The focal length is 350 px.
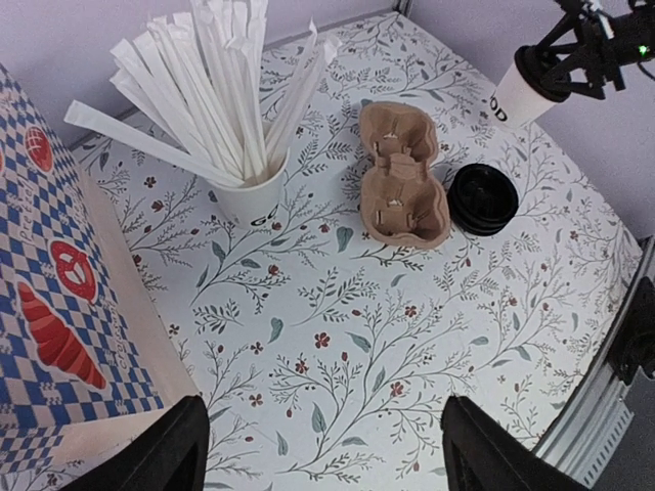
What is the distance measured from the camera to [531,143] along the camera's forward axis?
51.3 centimetres

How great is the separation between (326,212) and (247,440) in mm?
272

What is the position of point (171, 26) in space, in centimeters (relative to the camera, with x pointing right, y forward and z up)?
(-11.8, 21.6, 16.5)

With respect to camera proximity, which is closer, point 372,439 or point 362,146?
point 372,439

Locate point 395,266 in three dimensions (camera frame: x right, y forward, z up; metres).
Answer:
(0.082, 0.397, -0.030)

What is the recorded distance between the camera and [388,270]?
394 millimetres

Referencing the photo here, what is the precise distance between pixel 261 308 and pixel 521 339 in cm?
31.6

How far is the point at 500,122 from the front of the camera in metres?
0.440

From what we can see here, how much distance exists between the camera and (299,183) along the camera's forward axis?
16.88 inches

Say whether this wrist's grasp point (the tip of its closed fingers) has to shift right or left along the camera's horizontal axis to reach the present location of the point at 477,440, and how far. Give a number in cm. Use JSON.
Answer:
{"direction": "right", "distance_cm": 3.6}

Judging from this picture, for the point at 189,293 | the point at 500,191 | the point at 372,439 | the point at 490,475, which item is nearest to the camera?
the point at 490,475

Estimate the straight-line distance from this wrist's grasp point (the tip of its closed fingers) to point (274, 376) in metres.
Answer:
0.262

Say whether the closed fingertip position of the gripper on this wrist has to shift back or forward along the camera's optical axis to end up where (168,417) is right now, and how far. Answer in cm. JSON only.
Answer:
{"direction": "back", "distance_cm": 1.8}

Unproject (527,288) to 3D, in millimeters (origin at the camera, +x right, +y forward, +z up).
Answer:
(266, 402, -64)

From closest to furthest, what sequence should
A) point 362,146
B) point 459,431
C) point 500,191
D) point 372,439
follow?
point 459,431, point 372,439, point 500,191, point 362,146

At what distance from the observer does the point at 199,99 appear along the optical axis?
0.263 meters

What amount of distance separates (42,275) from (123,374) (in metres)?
0.083

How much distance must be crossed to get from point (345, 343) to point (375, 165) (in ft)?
0.673

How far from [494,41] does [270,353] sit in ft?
2.223

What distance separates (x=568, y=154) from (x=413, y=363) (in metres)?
0.518

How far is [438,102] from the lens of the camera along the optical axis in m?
0.520

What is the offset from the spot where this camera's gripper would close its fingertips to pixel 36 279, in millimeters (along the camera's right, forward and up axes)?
(-166, 59, 29)

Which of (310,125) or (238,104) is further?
(310,125)

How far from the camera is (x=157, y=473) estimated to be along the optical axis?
60mm

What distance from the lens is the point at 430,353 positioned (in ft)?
1.180

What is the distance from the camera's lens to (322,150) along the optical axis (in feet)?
1.486

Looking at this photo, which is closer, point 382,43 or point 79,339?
point 79,339
